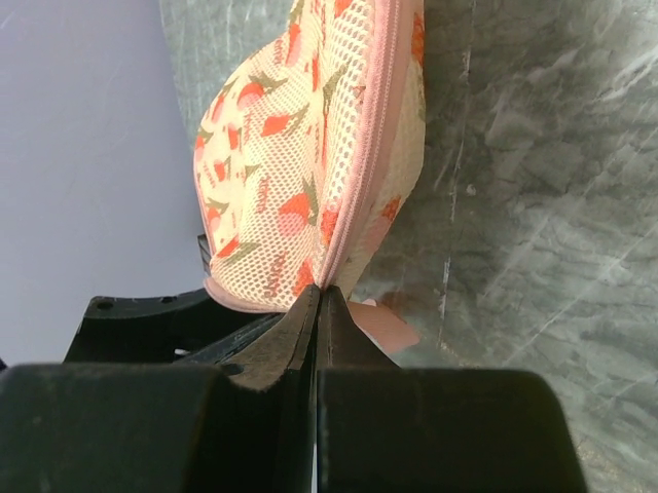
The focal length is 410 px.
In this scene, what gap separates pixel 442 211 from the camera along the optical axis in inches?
8.17

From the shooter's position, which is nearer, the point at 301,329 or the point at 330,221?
the point at 301,329

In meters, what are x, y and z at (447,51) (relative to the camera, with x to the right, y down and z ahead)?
(0.049, -0.084, 0.175)

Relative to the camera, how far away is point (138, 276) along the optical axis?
2.249 feet

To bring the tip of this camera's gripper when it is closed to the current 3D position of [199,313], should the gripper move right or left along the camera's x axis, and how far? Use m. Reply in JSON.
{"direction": "left", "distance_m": 0.069}

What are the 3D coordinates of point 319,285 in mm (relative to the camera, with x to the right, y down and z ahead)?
(-6, 14, 138)

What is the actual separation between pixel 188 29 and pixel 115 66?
0.583 feet

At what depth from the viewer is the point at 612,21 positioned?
0.12 metres

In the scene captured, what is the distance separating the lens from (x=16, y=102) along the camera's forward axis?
1.674 feet

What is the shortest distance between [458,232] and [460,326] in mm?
55

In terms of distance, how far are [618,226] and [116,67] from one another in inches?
24.68

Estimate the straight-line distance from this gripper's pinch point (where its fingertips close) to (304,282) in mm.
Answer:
24

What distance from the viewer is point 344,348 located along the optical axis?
8.7 cm

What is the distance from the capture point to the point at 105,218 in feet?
2.04

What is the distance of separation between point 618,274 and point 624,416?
0.198 feet

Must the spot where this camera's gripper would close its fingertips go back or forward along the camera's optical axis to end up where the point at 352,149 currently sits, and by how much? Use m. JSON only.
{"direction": "back", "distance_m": 0.026}

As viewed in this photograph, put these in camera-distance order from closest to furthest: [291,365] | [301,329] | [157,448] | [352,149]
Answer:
[157,448]
[291,365]
[301,329]
[352,149]

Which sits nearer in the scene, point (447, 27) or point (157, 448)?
point (157, 448)

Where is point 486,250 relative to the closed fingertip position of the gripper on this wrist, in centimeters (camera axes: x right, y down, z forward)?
(7.6, -1.6, 4.2)

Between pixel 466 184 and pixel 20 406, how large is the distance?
0.18m

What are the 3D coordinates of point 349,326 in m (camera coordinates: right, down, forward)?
(0.003, 0.020, 0.101)

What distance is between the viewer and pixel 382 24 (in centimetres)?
11.6

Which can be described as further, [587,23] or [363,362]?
[587,23]

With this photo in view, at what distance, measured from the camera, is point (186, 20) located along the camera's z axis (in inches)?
17.32

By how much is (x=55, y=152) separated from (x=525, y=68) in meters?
0.61

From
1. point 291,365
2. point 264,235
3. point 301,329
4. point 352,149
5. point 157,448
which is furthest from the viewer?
point 264,235

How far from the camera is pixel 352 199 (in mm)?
124
